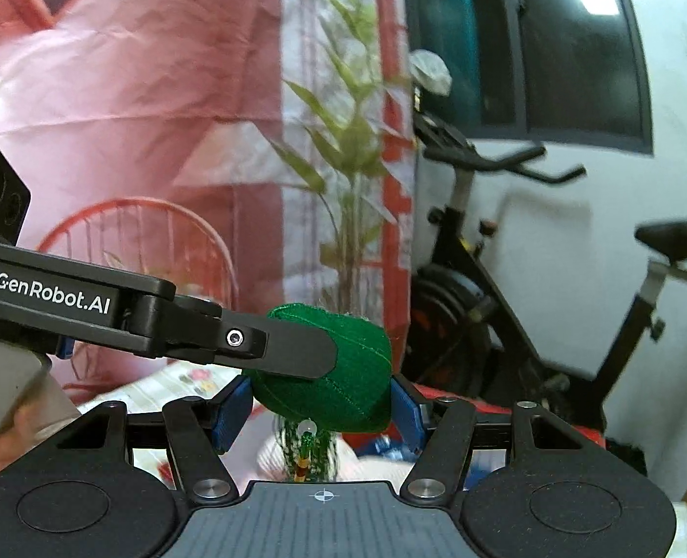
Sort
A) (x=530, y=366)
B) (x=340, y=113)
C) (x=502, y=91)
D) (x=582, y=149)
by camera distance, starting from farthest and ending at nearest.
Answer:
(x=502, y=91) → (x=582, y=149) → (x=340, y=113) → (x=530, y=366)

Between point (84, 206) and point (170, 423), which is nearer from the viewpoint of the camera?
point (170, 423)

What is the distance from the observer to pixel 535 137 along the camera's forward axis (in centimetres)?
111.0

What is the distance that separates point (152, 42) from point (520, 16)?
1.310m

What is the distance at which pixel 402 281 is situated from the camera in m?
0.995

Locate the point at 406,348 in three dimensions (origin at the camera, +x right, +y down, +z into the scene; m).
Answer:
(0.208, 0.225, 1.160)

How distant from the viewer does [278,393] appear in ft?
0.404

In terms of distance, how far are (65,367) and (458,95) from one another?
1.624 m

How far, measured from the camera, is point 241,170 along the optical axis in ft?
2.132

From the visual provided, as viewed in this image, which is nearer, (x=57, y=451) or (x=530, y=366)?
(x=57, y=451)

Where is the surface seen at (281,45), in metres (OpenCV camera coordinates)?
(-0.120, -0.484, 0.631)

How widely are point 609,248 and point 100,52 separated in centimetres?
131.5

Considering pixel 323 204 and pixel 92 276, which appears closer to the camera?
pixel 92 276

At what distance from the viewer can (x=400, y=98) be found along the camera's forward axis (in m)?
0.855

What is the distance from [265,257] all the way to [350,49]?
53.0 centimetres

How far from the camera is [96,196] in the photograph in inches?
19.18

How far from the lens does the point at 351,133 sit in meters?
0.792

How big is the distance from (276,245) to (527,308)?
86.0 cm

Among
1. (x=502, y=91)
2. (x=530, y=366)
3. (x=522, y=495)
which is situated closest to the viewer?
(x=522, y=495)

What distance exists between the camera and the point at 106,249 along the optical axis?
1.697 ft

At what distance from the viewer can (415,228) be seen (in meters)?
1.124

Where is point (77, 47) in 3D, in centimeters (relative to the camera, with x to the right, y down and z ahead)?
(-43.1, -39.8, 39.0)

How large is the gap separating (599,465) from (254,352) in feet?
0.293
